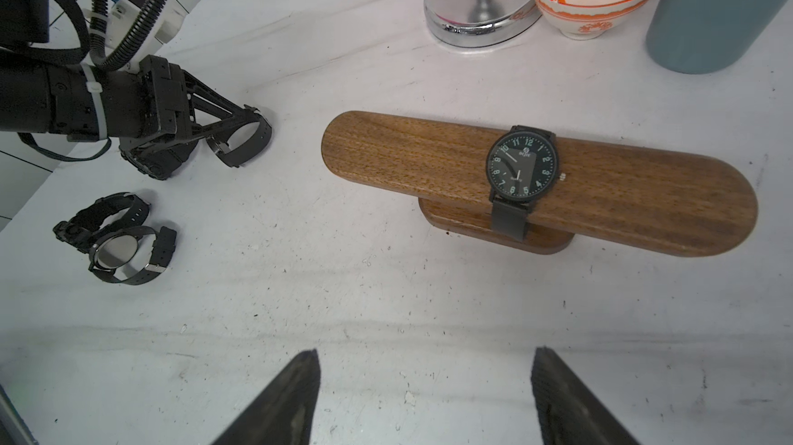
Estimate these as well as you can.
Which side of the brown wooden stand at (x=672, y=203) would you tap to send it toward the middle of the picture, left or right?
Right
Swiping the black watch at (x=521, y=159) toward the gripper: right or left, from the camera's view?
Left
